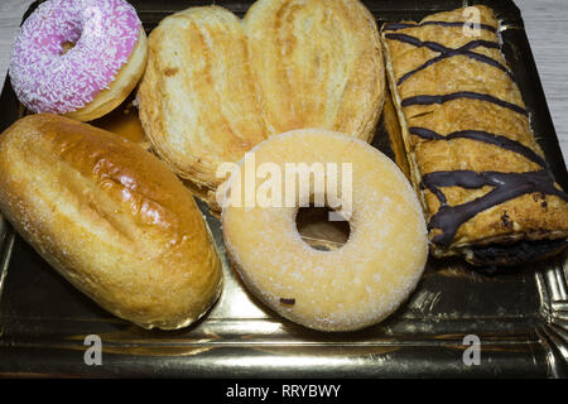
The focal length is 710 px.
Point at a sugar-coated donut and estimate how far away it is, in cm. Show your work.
Position in the image: (345, 268)
Opposite edges: (231, 174), (413, 288)
Apparent size = √((413 − 231)² + (288 − 174)²) = 215 px
Real size ≈ 9.6 cm
Distance from the camera = focal length × real size ÷ apparent size = 710 × 9.6 ÷ 215 = 31.7 cm
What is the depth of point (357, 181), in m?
0.330
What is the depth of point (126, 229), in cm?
30.9
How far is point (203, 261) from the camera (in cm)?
31.9
